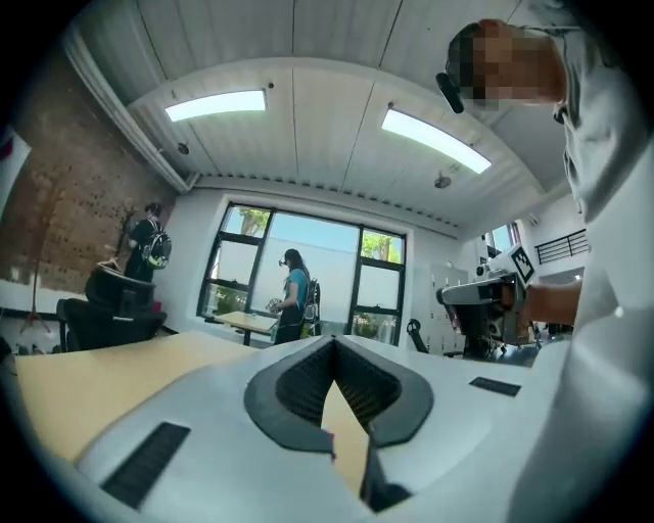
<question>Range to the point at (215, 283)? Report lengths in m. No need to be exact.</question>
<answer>2.30</answer>
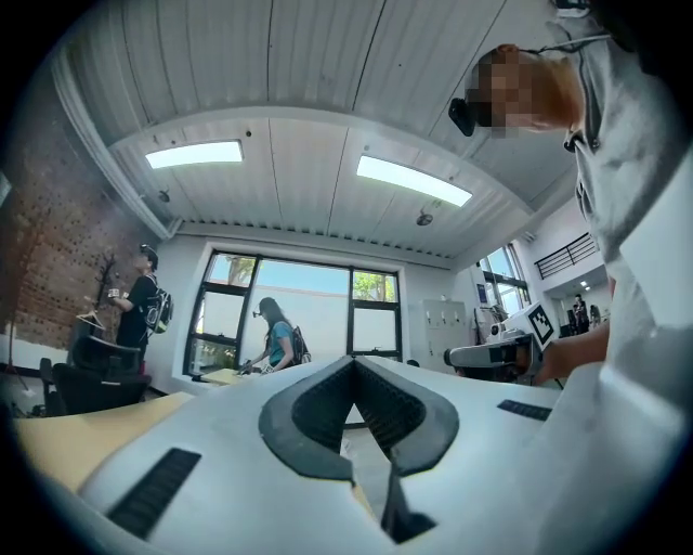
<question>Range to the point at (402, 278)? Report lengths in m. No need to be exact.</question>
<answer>2.93</answer>
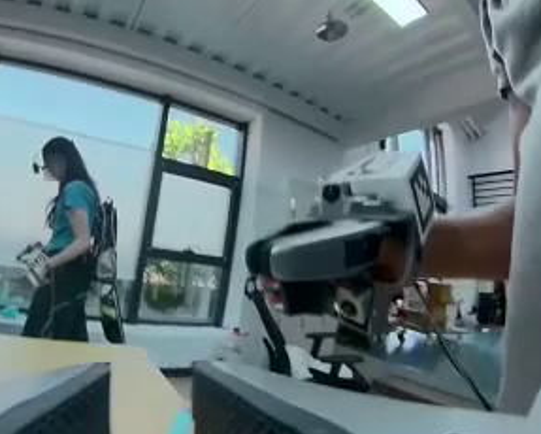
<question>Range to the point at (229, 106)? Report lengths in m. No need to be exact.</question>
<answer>2.73</answer>
